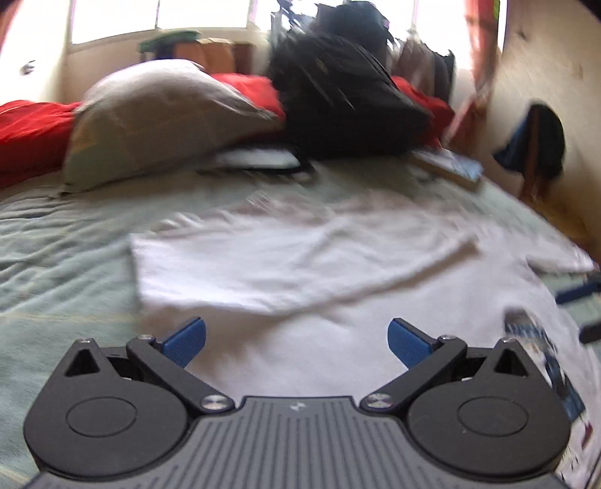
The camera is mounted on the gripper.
| farthest of the surface at 277,192 and the surface at 474,191 | surface at 474,191 |
| viewer distance to the surface at 376,126 (centimetres) | 51.6 |
| the surface at 335,193 vs the surface at 169,262 farther | surface at 335,193 |
| far object the surface at 85,351 vs the surface at 437,79 | surface at 437,79 |
| est. distance the surface at 376,126 to the surface at 437,79 (centimetres) | 159.5 |
